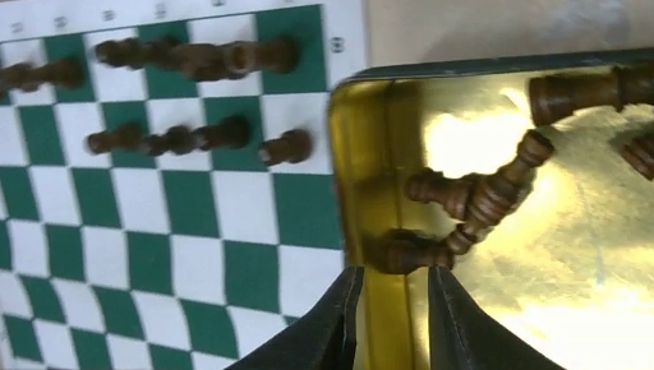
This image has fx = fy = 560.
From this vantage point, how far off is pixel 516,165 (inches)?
7.9 in.

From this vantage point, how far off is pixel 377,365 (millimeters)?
225 mm.

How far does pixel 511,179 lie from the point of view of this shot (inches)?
8.0 in.

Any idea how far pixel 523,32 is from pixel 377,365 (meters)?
0.143 m.

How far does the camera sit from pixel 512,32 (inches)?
8.1 in.

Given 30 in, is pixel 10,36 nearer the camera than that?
Yep.

